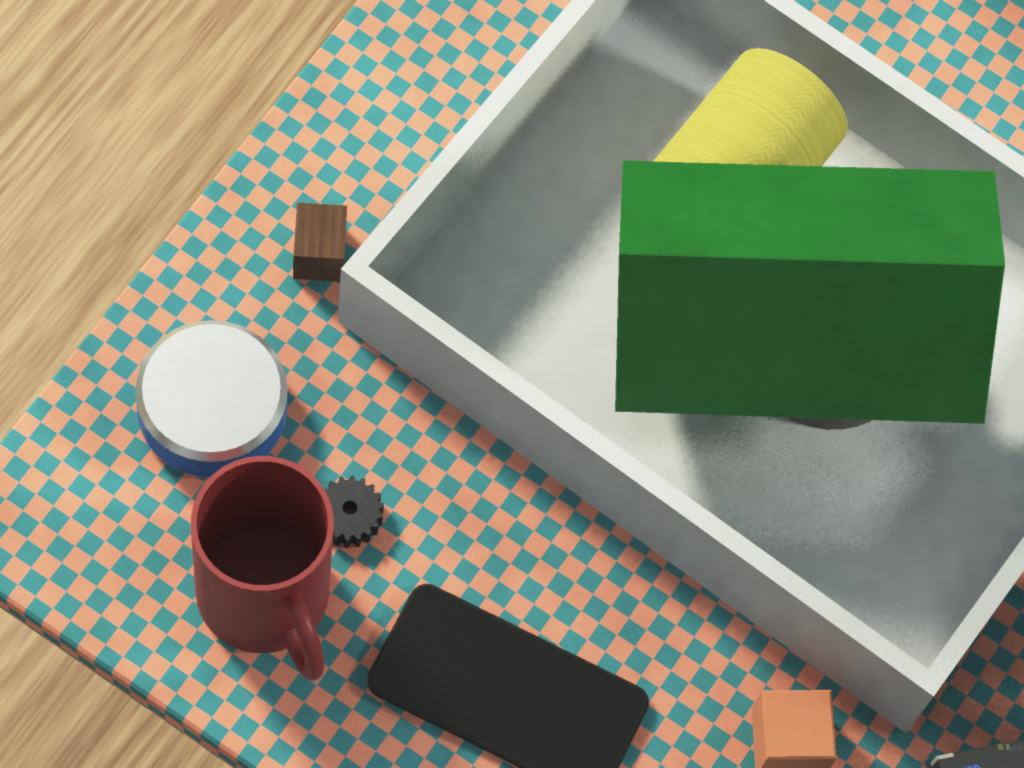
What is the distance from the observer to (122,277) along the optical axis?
2.461m

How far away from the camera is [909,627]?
5.563 ft

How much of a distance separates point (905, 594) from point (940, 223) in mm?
231

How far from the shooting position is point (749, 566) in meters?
1.629

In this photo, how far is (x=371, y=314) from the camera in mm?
1697

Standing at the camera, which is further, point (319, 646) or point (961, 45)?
point (961, 45)

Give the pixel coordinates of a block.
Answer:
[319, 241]

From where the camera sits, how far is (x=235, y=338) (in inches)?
66.73

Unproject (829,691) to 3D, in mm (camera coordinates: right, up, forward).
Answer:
(173, -168, 1641)

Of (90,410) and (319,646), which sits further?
(90,410)

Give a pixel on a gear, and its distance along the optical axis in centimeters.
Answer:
(362, 507), 168.5 centimeters

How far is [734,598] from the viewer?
1682 millimetres

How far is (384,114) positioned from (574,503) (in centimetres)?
26.7

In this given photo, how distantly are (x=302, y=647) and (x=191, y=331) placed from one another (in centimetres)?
21.6

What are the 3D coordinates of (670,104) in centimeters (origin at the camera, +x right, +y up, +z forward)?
(9.5, 16.8, 180.7)

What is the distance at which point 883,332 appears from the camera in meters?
1.602

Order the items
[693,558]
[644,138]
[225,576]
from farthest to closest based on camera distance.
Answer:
1. [644,138]
2. [693,558]
3. [225,576]

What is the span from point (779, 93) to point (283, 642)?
0.419 m

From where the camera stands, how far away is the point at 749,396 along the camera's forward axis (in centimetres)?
163.6
